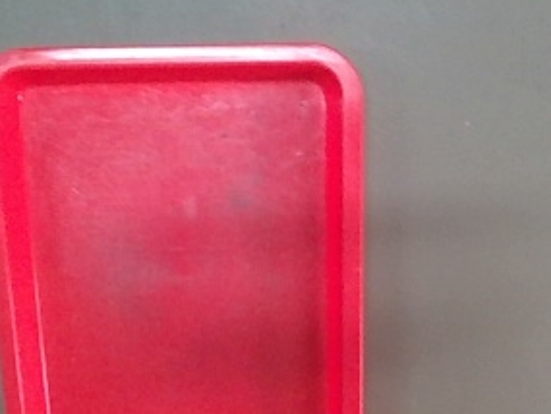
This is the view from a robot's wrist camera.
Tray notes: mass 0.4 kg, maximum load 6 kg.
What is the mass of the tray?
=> The tray's mass is 0.4 kg.
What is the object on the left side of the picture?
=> It is a red tray with a raised rim.
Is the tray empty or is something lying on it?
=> The part of the tray in view is empty.
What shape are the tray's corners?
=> Rounded
Depth estimate for the red tray at column 169, row 271, please. In cm, please. No need to be exact.
=> roughly 56 cm
